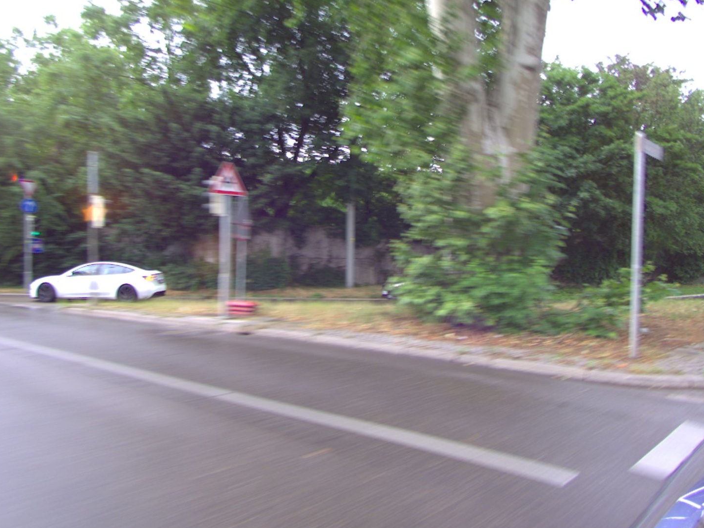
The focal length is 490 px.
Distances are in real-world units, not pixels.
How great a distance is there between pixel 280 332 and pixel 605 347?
17.7 feet

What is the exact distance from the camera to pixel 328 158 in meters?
23.1

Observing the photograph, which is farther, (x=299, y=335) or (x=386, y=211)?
(x=386, y=211)

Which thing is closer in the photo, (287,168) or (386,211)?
(287,168)

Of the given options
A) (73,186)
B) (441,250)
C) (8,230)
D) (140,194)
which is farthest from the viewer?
(73,186)

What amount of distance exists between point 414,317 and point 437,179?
2654 millimetres

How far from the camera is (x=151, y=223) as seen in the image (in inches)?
827

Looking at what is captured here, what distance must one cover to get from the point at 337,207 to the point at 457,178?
17484 millimetres

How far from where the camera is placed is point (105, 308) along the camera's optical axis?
1272 cm

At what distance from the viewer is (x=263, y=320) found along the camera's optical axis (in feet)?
32.4

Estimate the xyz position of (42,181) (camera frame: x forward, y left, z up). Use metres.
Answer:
(21.99, 14.81, 3.81)

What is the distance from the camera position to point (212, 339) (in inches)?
350

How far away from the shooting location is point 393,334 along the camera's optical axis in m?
8.78

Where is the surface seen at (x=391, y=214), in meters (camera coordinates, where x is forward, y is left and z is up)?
(25.81, -2.03, 2.48)

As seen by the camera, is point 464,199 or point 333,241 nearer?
point 464,199

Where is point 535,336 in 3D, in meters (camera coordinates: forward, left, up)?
(8.59, -3.07, -1.17)

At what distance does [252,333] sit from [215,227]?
10839 millimetres

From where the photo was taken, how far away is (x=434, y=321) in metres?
9.32

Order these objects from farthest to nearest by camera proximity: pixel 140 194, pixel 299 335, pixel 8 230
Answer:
pixel 8 230 → pixel 140 194 → pixel 299 335

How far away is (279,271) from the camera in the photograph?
20735 mm

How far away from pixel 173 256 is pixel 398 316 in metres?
17.6

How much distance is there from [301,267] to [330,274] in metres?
1.44

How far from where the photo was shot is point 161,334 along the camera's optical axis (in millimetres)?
9391
